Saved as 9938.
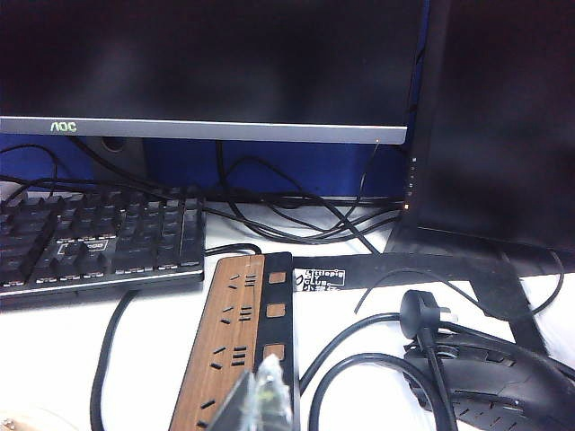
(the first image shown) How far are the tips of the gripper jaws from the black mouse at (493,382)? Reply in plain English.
The black mouse at (493,382) sits 22.2 cm from the gripper's fingertips.

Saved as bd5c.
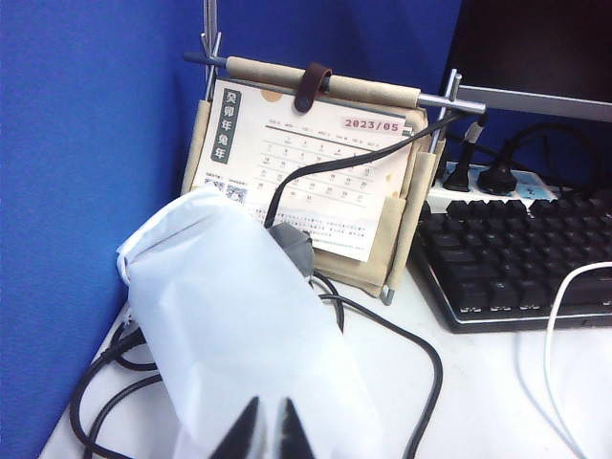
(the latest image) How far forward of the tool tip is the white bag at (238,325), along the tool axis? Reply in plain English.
The approach-axis offset between the TCP and the white bag at (238,325) is 11.3 cm.

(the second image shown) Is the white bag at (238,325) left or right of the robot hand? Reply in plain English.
The white bag at (238,325) lies to the gripper's left.

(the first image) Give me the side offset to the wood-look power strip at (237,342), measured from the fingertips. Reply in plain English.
Centering the tool tip on the wood-look power strip at (237,342) calls for a sideways translation of 3.1 cm left.

